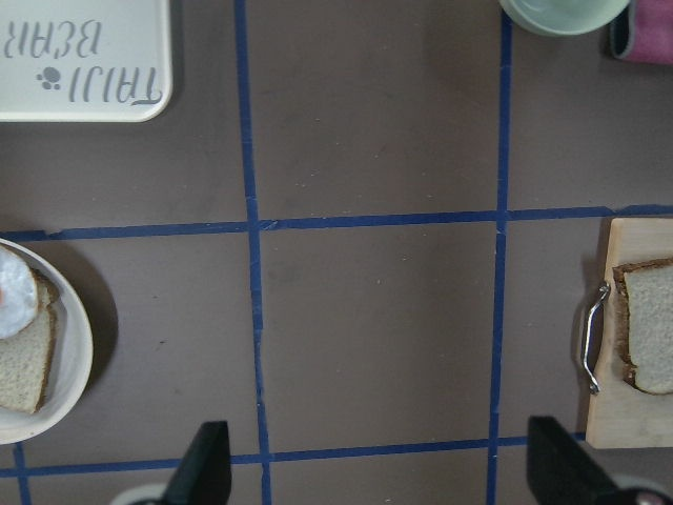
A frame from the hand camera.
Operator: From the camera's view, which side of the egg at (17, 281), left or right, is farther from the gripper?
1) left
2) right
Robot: 1
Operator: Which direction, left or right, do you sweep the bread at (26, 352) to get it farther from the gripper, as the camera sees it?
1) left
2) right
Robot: 1
